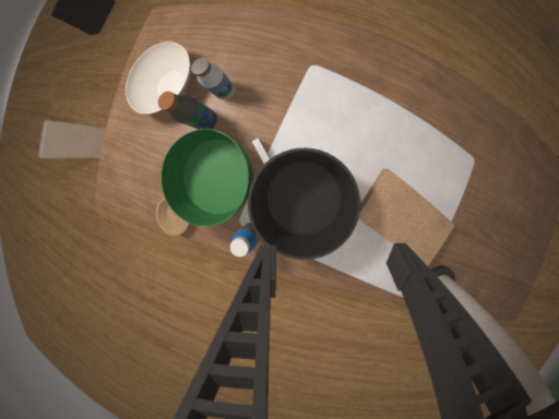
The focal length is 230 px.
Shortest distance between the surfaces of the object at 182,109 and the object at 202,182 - 1.4 cm
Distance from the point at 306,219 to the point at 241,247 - 14.3 cm
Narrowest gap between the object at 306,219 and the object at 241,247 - 1.7 cm
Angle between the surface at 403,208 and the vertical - 90°
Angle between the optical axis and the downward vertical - 11°
